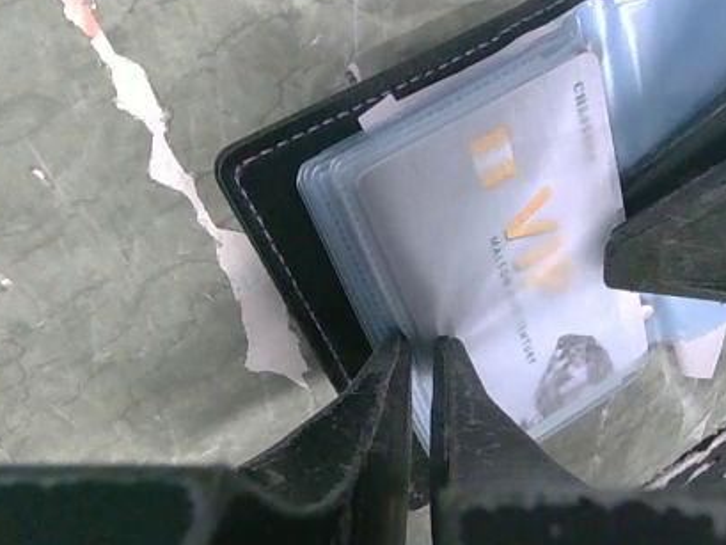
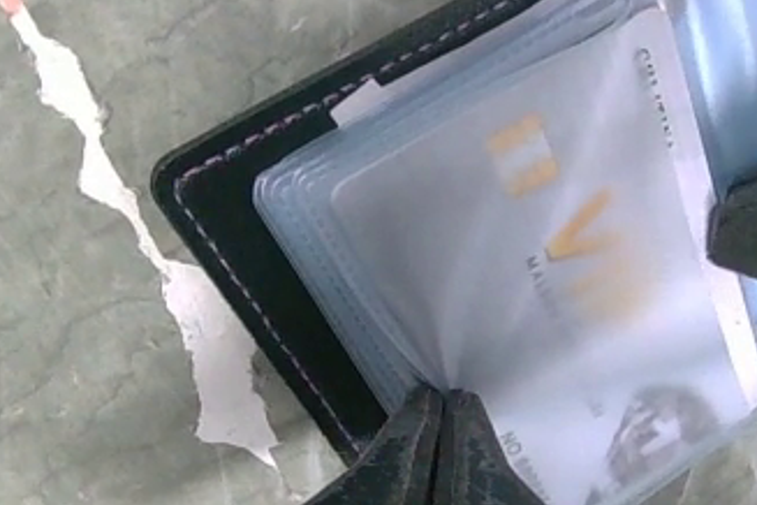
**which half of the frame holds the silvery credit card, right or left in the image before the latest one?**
right

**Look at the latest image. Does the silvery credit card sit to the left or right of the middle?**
right

